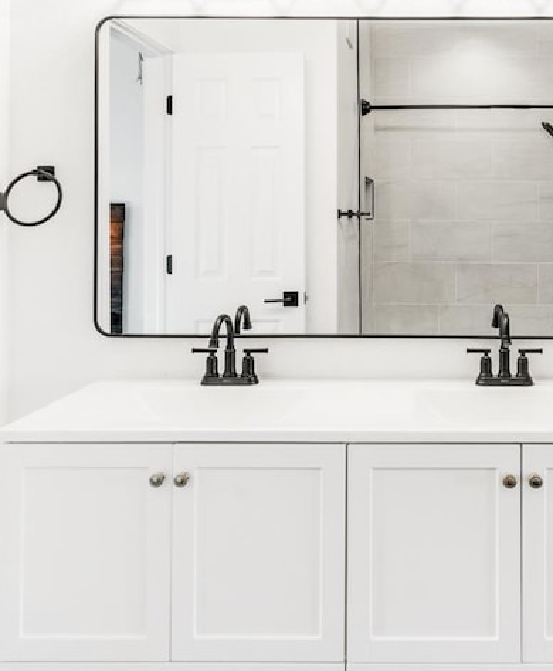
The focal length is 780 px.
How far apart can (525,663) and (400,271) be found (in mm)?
1023

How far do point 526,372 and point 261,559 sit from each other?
0.89 metres

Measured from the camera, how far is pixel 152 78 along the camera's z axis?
2207 mm

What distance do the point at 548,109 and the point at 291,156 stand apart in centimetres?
74

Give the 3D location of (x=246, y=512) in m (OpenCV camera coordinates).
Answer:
(-0.06, 0.38, 1.74)

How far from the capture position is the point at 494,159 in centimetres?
215

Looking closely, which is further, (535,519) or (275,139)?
(275,139)

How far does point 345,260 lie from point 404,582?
2.92 feet

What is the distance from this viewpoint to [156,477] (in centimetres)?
173

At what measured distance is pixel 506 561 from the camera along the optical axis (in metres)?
1.69

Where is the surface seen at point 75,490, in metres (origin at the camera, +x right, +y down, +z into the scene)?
(-0.43, 0.33, 1.76)

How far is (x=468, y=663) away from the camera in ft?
5.64

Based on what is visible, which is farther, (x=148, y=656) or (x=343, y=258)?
(x=343, y=258)

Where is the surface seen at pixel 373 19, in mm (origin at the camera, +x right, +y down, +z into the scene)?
(275, -899, 2141)

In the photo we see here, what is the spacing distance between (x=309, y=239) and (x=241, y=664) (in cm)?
108

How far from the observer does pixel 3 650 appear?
179 cm

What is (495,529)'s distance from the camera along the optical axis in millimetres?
1693

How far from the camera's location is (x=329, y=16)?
7.14 feet

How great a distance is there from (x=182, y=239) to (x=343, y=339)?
55 centimetres

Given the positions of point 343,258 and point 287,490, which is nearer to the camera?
point 287,490

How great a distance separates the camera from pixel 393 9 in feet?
7.10
